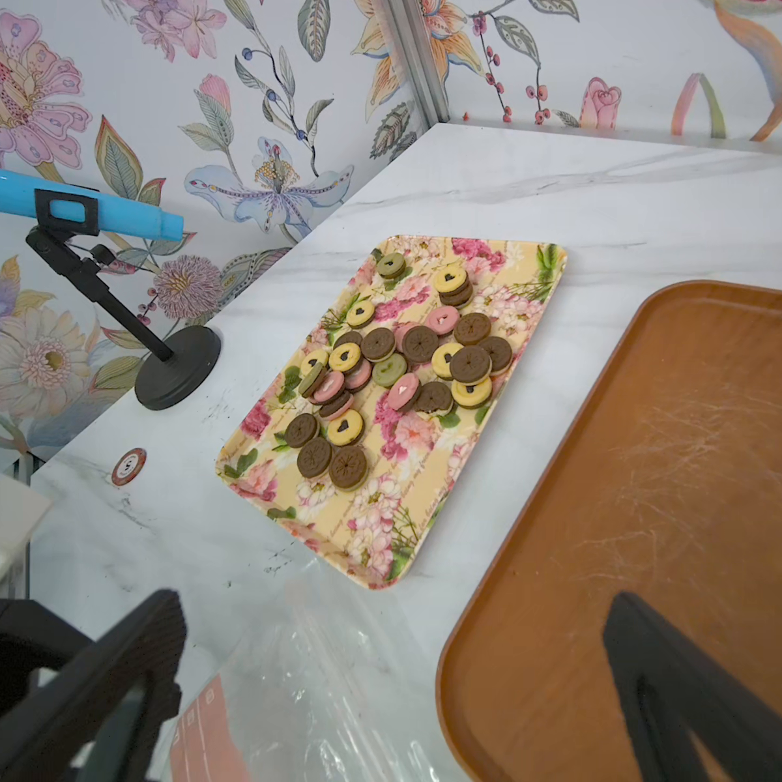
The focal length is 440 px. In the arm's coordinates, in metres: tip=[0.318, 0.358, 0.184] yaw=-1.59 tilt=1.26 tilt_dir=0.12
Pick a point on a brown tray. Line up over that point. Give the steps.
Brown tray: pixel (765, 473)
Spot straight below the gripper: (529, 735)
Offset right in the image ≈ 0.141 m
Offset up in the image ≈ 0.096 m
Image right, in the arm's axes = (cos(yaw), sin(yaw)) = (cos(-1.59), sin(-1.59)) = (-0.019, -1.000)
Image up, in the arm's axes = (-sin(yaw), cos(yaw)) = (1.000, -0.019)
Move = offset right · image right + offset up · image up = 0.141 · (-0.019, -1.000) + 0.096 · (1.000, -0.019) = (0.093, -0.143) m
Goal = tip + move = (0.318, 0.358) + (0.093, -0.143) = (0.411, 0.215) m
Length of the move = √(0.093² + (-0.143)²) = 0.171 m
Lined up before the move (within 0.02 m)? 0.171 ≥ 0.02, so no
